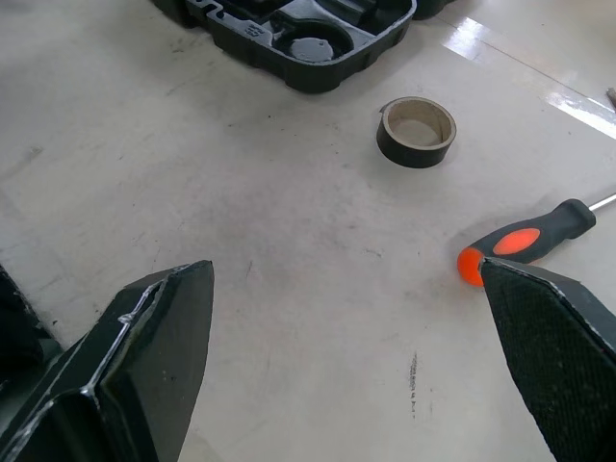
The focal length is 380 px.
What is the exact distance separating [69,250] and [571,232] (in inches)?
11.20

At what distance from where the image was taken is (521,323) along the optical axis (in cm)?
8.2

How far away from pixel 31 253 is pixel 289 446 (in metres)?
0.171

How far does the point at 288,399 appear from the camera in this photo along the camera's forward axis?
17.4 centimetres

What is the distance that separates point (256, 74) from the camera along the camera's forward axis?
0.284 meters

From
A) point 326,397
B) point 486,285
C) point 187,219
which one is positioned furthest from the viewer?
point 187,219

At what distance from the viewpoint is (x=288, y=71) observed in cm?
27.0

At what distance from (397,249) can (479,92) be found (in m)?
0.156

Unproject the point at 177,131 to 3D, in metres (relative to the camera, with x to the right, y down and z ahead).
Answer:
(-0.085, -0.067, 0.254)

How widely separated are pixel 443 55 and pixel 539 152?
11.3 centimetres

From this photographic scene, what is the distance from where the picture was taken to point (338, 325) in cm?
19.3

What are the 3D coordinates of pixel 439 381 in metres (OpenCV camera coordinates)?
(0.064, 0.072, 0.179)

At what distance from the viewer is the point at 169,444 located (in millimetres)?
68

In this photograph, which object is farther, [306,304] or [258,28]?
[258,28]

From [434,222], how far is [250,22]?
20.0cm

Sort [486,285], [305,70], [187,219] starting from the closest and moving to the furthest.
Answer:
[486,285], [187,219], [305,70]

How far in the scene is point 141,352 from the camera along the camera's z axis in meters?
0.061

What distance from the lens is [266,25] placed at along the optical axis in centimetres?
29.2

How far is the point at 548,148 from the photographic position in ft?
0.845

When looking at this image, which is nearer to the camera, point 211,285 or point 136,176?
point 211,285

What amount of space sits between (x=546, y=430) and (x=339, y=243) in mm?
149

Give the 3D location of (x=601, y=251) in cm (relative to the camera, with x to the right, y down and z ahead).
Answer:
(17.0, 1.2, 21.6)

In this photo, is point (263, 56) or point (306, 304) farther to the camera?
point (263, 56)
